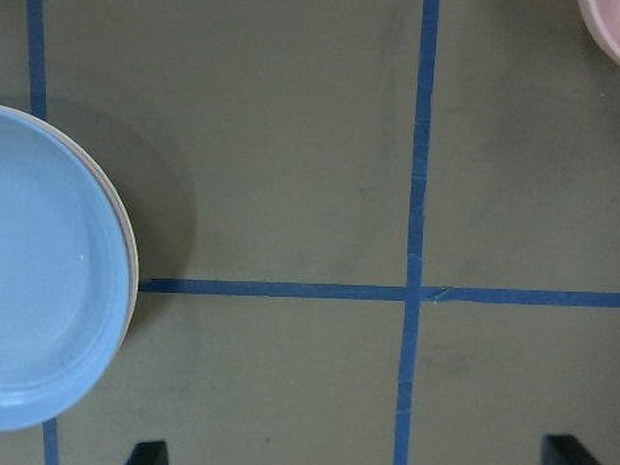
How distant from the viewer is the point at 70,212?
389mm

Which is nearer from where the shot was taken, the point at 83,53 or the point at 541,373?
the point at 83,53

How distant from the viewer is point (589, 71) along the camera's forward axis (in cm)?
37.6

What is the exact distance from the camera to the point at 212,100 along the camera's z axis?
15.08 inches

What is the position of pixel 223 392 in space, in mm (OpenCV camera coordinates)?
(-59, 110, 419)

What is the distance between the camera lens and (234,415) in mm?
422

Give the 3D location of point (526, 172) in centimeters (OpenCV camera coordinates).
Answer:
(13.7, -3.8, 38.8)

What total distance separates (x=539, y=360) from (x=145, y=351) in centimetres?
26.5

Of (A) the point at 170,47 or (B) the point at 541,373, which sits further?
(B) the point at 541,373

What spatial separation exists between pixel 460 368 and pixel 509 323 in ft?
0.144

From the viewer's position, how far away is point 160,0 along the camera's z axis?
0.372 meters

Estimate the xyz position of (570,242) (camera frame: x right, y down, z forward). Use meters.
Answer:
(0.168, 0.006, 0.396)

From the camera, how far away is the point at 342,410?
41.9 centimetres

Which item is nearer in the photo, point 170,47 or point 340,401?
point 170,47

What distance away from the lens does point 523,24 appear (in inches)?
14.63

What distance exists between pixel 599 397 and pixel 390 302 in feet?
0.511

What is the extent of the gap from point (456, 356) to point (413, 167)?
13.0 cm

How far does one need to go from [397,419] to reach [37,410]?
0.237 m

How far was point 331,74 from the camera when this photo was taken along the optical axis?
37.9 centimetres

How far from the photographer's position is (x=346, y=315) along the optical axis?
0.407 metres

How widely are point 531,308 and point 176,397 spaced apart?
0.246 metres
